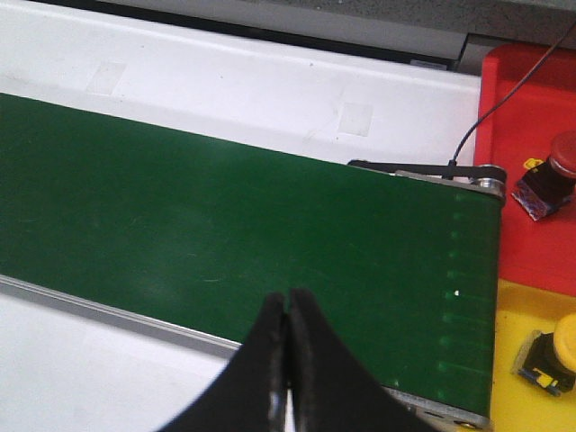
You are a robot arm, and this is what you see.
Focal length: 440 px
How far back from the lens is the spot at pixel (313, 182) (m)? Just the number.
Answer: 0.329
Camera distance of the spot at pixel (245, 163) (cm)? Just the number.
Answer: 34.1
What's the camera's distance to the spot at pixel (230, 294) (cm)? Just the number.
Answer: 29.0
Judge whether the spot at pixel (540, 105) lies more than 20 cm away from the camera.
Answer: yes
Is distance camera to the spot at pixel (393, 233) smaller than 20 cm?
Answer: no
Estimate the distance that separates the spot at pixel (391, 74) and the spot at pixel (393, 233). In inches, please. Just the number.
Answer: 9.4
